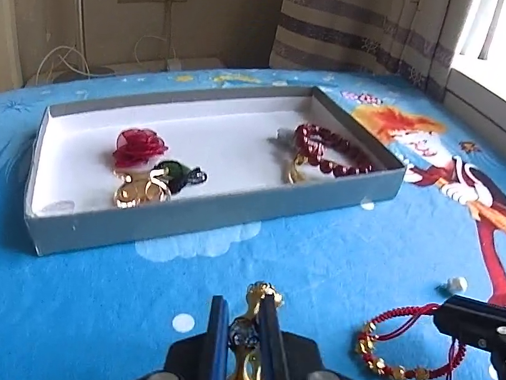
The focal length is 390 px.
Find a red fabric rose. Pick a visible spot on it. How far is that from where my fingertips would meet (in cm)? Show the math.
Where the fingertips would meet: pixel (243, 314), depth ≈ 13.1 cm
Red fabric rose: pixel (136, 145), depth ≈ 30.6 cm
Forward = object depth − fingertip depth = 30.6 − 13.1 = 17.5 cm
Right of the fingertips ≈ -8.8 cm
Down from the fingertips ≈ -9.1 cm
Distance = √(forward² + right² + down²) = √(17.5² + (-8.8)² + (-9.1)²) = 21.6 cm
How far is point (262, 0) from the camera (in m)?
0.929
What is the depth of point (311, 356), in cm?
9.2
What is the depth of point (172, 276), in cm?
23.7
